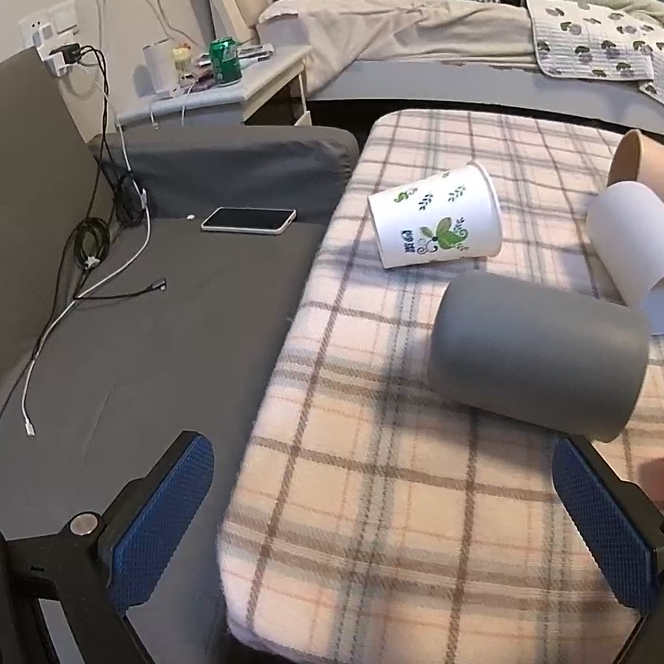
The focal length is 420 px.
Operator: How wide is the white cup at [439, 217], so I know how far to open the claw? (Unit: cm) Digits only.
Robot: 5.7
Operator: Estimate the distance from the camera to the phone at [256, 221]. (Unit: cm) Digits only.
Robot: 67.7
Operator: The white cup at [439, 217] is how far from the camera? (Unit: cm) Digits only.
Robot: 25.8
